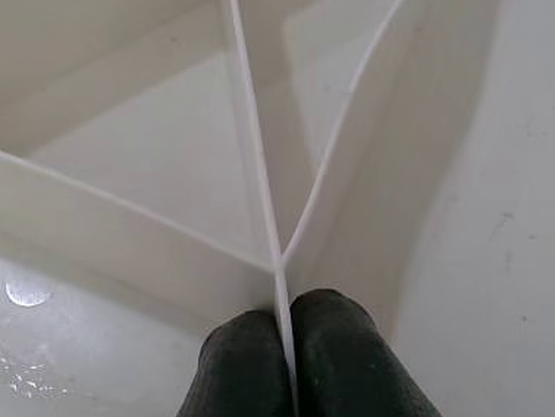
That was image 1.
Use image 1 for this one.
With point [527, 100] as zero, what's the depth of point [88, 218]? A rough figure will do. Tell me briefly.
Close to -0.04 meters.
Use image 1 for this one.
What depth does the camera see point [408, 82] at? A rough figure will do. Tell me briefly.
The depth is 0.14 meters.
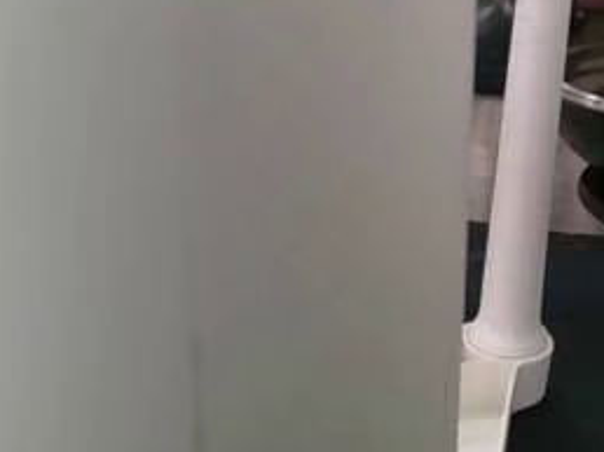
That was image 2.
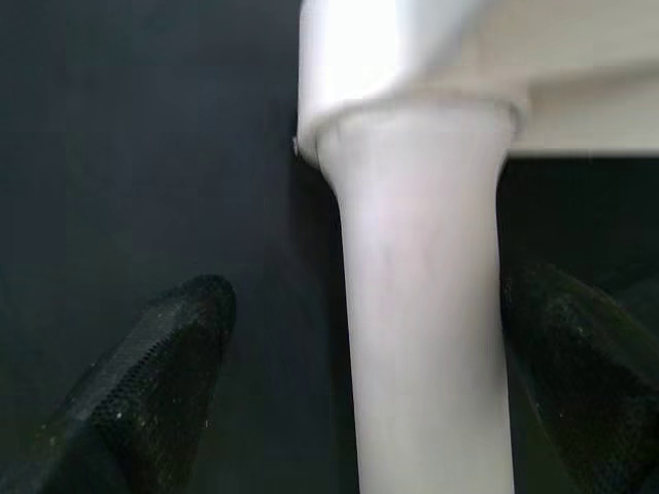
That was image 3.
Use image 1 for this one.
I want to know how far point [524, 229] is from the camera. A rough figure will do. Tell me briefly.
I'd estimate 0.12 meters.
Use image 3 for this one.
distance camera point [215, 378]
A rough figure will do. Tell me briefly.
0.08 meters, roughly.
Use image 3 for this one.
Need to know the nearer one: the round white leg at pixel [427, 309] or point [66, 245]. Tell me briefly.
That's the round white leg at pixel [427, 309].
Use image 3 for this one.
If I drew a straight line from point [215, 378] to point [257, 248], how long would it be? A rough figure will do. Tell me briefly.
approx 0.04 meters
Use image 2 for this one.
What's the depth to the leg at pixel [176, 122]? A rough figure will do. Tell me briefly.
Its depth is about 0.05 meters.
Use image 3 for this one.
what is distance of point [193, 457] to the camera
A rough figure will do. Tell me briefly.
0.08 meters, roughly.
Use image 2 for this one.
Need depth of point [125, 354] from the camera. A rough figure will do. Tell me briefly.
It's roughly 0.06 meters from the lens.
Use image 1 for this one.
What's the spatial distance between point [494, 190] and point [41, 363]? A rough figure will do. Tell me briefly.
About 0.10 meters.
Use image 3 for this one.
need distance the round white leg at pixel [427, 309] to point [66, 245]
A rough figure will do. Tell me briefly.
0.10 meters
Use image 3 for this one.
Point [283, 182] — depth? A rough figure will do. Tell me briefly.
Estimated at 0.12 meters.
